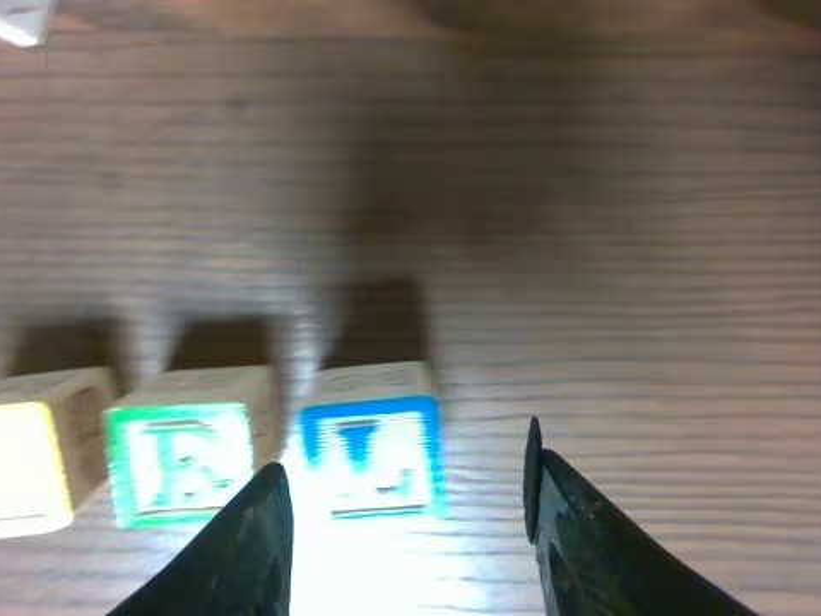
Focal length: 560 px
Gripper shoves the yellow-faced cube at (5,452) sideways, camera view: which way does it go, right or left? Left.
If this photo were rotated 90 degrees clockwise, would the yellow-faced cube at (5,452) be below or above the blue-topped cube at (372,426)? Above.
